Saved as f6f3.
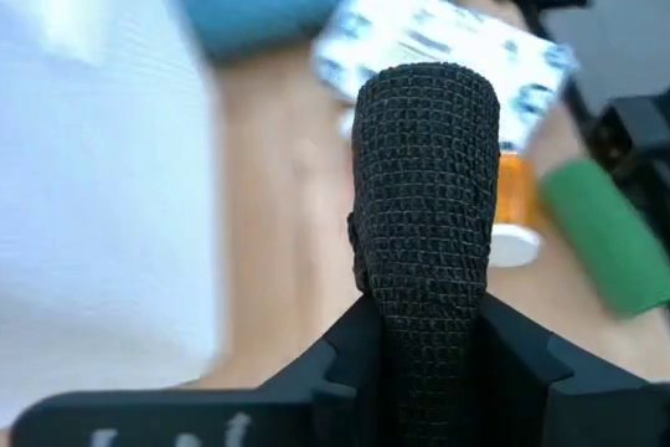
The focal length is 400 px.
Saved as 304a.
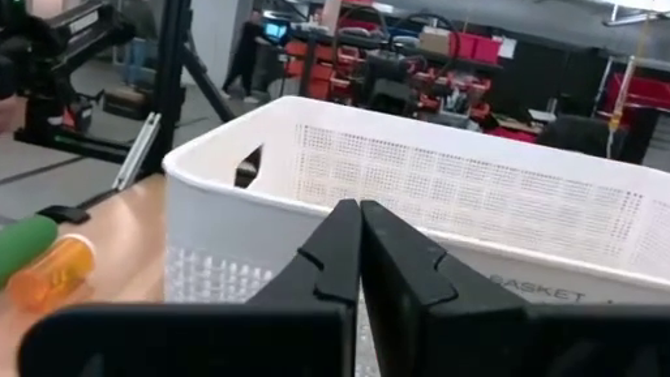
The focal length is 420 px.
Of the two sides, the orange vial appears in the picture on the left.
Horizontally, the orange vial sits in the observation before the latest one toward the right.
